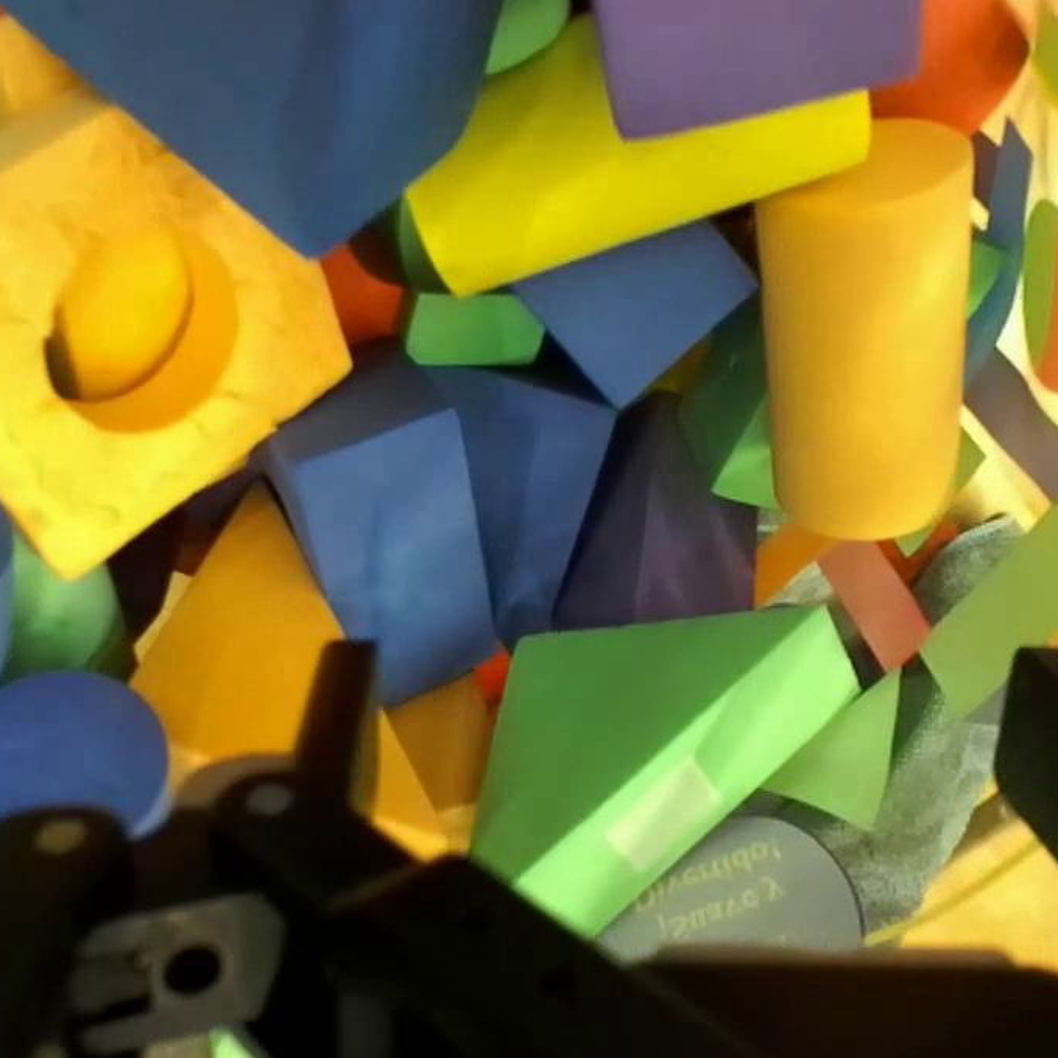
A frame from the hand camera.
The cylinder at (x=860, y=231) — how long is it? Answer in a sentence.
I'd put the cylinder at (x=860, y=231) at 0.078 metres.
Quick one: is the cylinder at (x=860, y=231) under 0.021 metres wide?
No.
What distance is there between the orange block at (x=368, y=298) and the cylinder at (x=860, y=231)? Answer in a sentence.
My estimate is 0.107 metres.
